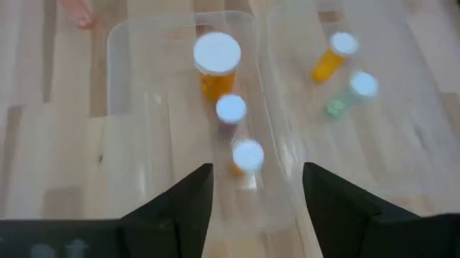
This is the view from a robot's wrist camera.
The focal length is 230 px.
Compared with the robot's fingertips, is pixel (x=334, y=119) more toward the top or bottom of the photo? Pixel (x=334, y=119) is nearer the top of the photo than the robot's fingertips.
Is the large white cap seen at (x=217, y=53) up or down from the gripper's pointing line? Go up.
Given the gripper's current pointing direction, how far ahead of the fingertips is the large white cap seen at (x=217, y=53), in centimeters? 13.0 cm forward.
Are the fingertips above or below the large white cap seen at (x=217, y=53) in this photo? In the photo, the fingertips are below the large white cap seen at (x=217, y=53).
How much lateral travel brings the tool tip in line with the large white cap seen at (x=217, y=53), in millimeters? Something like 24 mm to the left.
